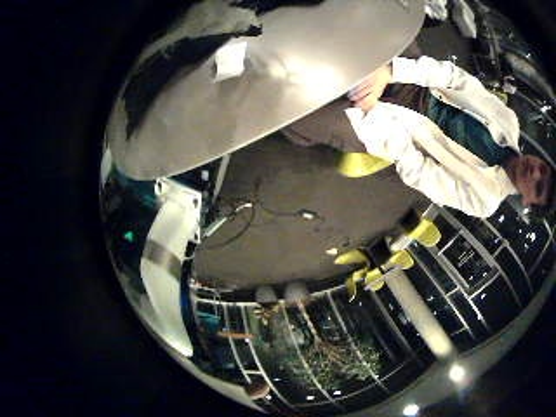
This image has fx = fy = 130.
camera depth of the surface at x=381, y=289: 318 centimetres
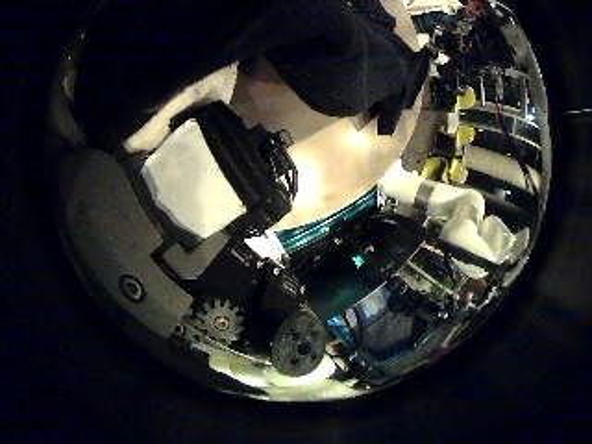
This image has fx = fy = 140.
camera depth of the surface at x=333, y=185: 25 centimetres
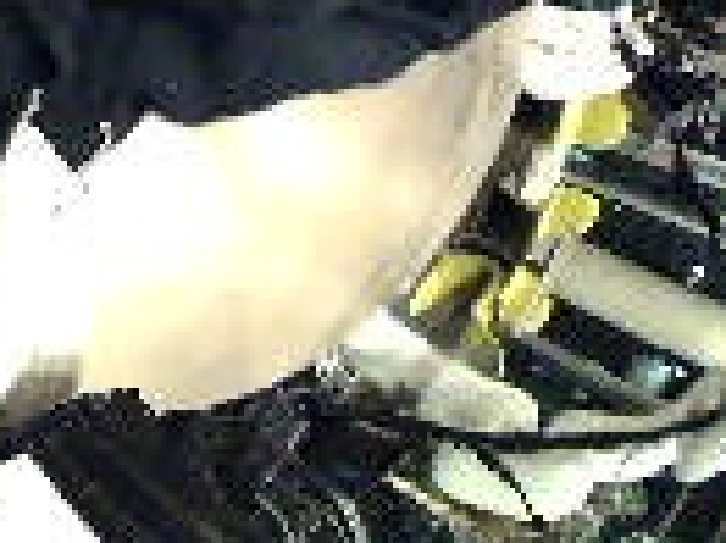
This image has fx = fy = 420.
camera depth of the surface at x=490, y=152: 66 centimetres
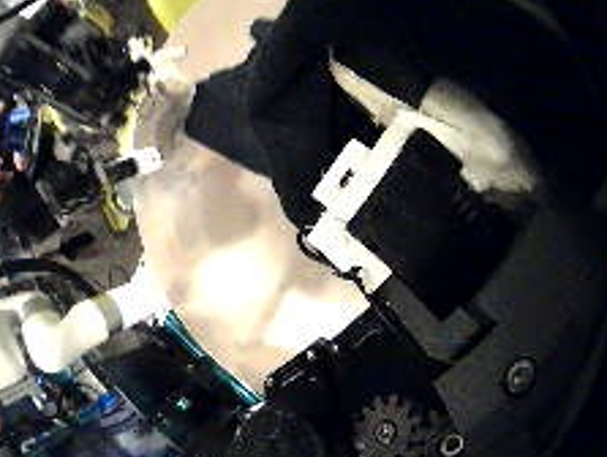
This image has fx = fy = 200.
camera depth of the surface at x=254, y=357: 31 centimetres
